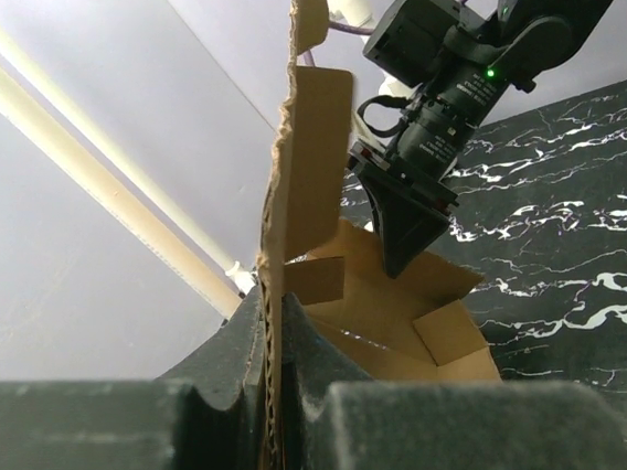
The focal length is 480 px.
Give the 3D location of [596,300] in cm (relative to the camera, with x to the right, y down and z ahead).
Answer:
(26.8, 6.3, 46.7)

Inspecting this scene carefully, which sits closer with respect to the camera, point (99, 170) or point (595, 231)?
point (99, 170)

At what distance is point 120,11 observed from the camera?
31.80 inches

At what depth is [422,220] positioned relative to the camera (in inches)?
16.88

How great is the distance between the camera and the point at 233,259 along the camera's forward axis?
89.4cm

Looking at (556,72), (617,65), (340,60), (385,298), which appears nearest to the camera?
(385,298)

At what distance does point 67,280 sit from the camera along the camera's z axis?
68.5cm

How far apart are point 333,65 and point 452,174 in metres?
0.292

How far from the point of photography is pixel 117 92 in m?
0.786

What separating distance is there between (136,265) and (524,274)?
572 millimetres

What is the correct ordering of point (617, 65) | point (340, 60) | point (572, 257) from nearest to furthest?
1. point (572, 257)
2. point (617, 65)
3. point (340, 60)

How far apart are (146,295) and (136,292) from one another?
0.72 inches

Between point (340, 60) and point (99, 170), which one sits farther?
point (340, 60)

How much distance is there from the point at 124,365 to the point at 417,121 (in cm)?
58.4

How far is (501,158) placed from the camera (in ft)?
2.300

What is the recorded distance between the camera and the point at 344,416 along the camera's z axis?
0.034 meters

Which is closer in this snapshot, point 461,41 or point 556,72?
point 461,41

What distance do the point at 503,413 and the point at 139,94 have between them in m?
0.883

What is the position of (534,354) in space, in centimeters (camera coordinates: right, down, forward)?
(21.0, 11.4, 46.5)

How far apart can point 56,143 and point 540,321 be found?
474 mm

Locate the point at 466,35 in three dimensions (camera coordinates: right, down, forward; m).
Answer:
(0.115, -0.151, 0.371)

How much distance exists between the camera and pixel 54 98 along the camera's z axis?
0.702 meters

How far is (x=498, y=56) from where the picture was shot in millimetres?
365
